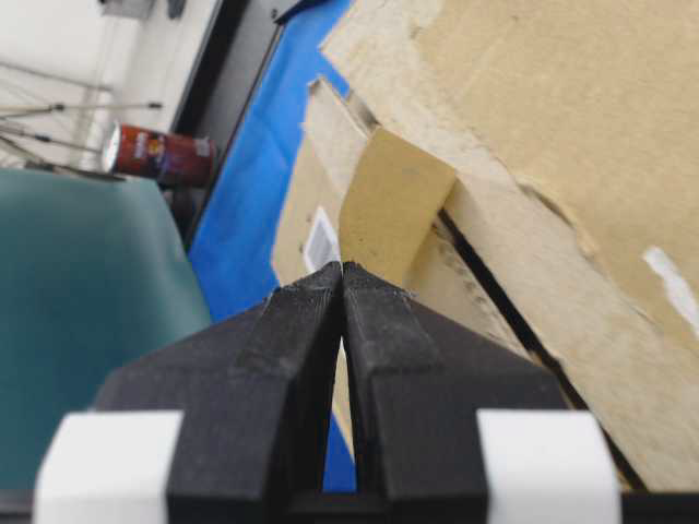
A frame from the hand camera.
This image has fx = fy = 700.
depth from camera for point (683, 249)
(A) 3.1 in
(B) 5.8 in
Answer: B
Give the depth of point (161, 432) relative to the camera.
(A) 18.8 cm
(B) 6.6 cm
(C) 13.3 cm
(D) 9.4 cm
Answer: B
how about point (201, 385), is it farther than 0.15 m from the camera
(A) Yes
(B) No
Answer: B
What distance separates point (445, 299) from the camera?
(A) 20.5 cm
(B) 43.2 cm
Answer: A
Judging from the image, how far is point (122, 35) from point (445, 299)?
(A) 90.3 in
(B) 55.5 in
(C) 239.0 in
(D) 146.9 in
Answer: D
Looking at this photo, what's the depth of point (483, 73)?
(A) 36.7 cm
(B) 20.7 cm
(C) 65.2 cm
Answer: B
